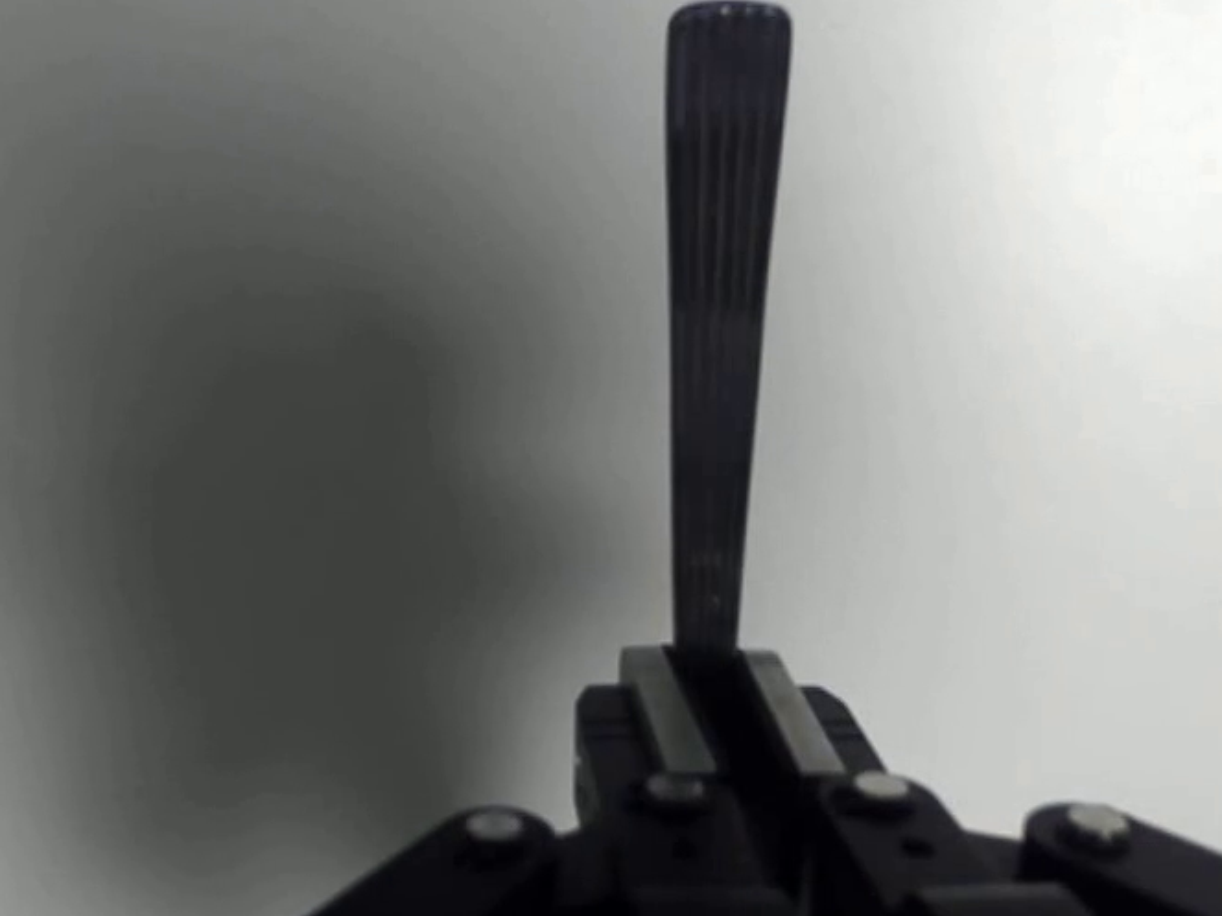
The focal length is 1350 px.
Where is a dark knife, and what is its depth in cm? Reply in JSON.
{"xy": [730, 37], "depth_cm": 15.4}
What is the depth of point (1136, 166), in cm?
30.1
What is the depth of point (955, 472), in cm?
32.5
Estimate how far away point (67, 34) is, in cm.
33.2
